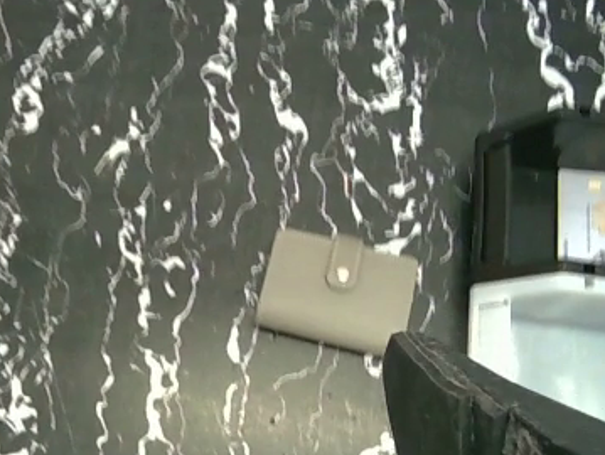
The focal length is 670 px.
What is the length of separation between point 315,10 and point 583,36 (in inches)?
8.92

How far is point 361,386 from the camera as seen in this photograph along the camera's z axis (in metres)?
0.472

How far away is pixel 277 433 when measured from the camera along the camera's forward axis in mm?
455

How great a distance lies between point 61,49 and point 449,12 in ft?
1.094

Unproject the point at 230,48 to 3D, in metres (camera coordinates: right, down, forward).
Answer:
(-0.062, -0.151, 0.567)

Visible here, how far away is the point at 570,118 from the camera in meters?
0.477

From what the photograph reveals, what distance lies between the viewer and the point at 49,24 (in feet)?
1.848

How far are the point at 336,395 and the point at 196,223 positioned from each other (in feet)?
0.543

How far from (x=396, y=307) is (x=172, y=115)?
0.774ft

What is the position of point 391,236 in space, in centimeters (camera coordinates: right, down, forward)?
(6.6, 0.8, 51.5)

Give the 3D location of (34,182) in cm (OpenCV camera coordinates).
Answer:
(-21.2, -3.6, 50.8)

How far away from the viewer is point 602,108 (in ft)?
1.875

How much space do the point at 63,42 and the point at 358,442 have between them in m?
0.404

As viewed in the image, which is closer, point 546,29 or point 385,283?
point 385,283

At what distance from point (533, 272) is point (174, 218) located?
25.7cm

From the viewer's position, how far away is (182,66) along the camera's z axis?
558 mm

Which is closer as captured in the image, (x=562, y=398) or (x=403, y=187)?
(x=562, y=398)

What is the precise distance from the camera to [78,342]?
1.526 ft

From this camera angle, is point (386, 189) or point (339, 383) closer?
point (339, 383)

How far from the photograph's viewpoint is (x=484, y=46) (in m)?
0.586

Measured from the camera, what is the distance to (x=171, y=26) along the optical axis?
1.875 feet

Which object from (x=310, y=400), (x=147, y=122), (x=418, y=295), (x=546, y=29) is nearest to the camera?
(x=310, y=400)

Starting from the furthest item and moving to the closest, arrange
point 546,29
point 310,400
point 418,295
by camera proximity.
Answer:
point 546,29
point 418,295
point 310,400
